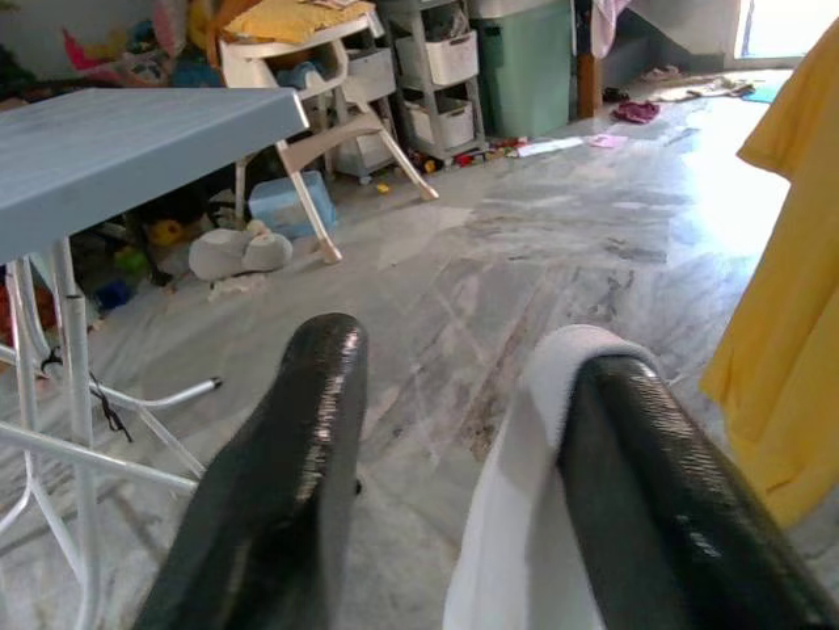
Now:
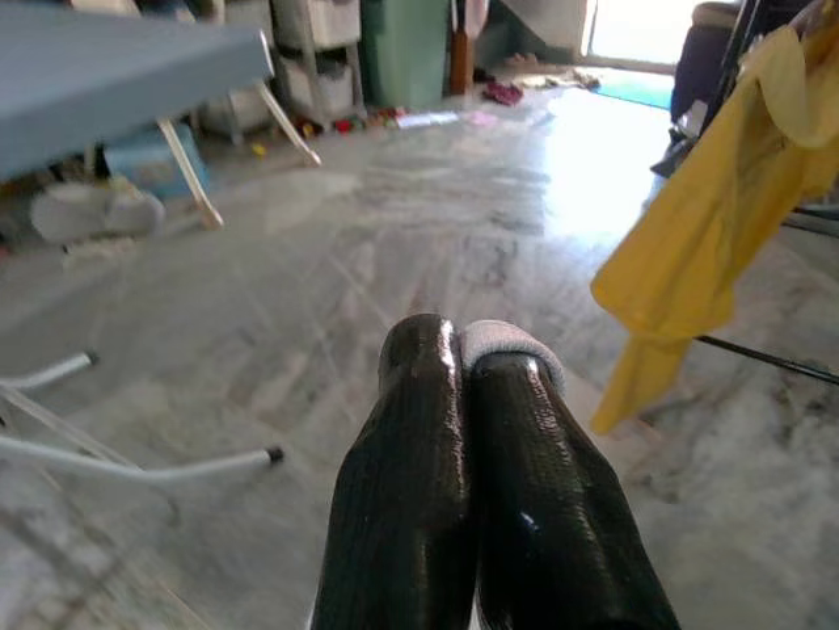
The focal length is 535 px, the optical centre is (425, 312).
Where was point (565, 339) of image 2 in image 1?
[679, 381]
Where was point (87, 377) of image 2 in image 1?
[211, 399]
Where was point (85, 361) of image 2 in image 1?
[210, 386]
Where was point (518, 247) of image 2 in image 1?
[634, 277]
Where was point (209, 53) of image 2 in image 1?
[246, 115]
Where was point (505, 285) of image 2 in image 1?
[614, 320]
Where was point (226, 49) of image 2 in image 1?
[263, 109]
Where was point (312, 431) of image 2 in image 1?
[393, 466]
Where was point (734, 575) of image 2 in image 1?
out of view
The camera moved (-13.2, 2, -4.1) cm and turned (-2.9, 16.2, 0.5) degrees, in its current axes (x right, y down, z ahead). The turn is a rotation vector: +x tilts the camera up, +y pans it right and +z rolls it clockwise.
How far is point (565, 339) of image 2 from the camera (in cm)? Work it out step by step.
Match in image 1: (679, 381)
Lens distortion: small
With the camera's turn undone = (679, 381) rotated by (2.9, -16.2, -0.5) degrees = (511, 347)
Shift in x = 511 - 565 = -54 px
Pixels from centre = 511 - 425 = 86 px
Depth = (focal length × move right - pixels from centre × move ahead) / shift = (535 × (-13.2) - 86 × (-4.1)) / (-54) = (-7062 - (-352.6)) / (-54) = -6709.4 / (-54) = 124.2 cm
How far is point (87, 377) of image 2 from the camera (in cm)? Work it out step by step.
Match in image 1: (211, 399)
Lens distortion: small
With the camera's turn undone = (211, 399) rotated by (2.9, -16.2, -0.5) degrees = (11, 387)
Shift in x = 11 - 87 = -76 px
Pixels from centre = 11 - 425 = -414 px
Depth = (focal length × move right - pixels from centre × move ahead) / shift = (535 × (-13.2) - (-414) × (-4.1)) / (-76) = (-7062 - 1697.4) / (-76) = -8759.4 / (-76) = 115.3 cm
